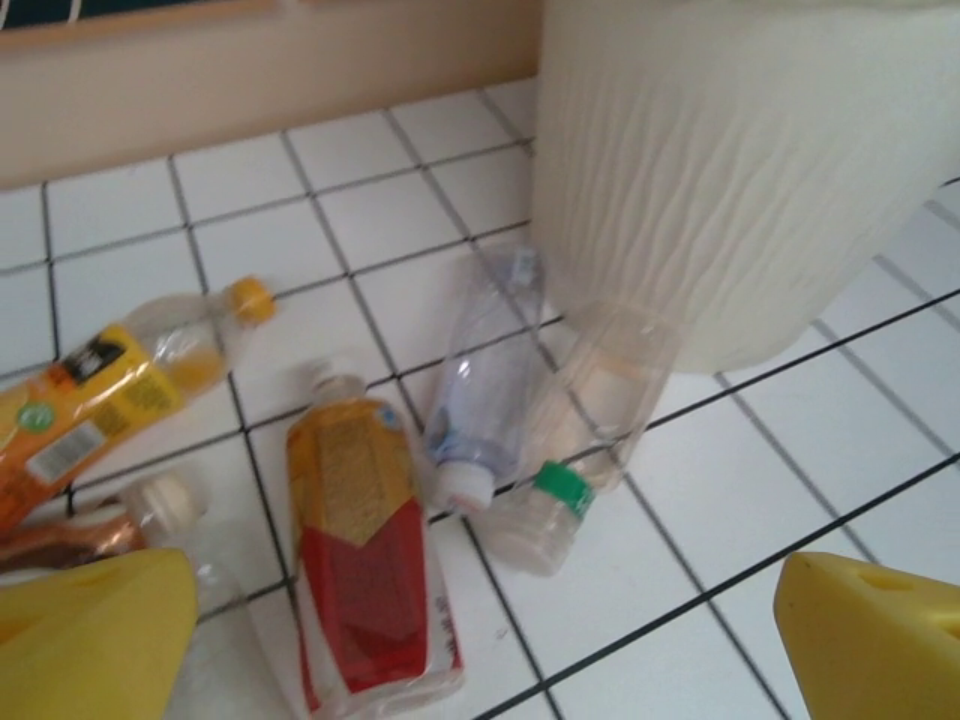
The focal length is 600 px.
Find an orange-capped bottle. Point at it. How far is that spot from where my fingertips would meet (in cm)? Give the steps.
Where the fingertips would meet: pixel (486, 579), depth ≈ 9.4 cm
Orange-capped bottle: pixel (143, 375), depth ≈ 32.1 cm
Forward = object depth - fingertip depth = 32.1 - 9.4 = 22.7 cm
Right of the fingertips ≈ -18.3 cm
Down from the fingertips ≈ -2.7 cm
Distance = √(forward² + right² + down²) = √(22.7² + (-18.3)² + (-2.7)²) = 29.3 cm
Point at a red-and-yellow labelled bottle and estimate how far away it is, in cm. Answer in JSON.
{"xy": [360, 555], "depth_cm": 25.8}
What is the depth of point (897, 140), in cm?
24.0
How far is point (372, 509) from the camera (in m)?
0.27
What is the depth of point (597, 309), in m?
0.38
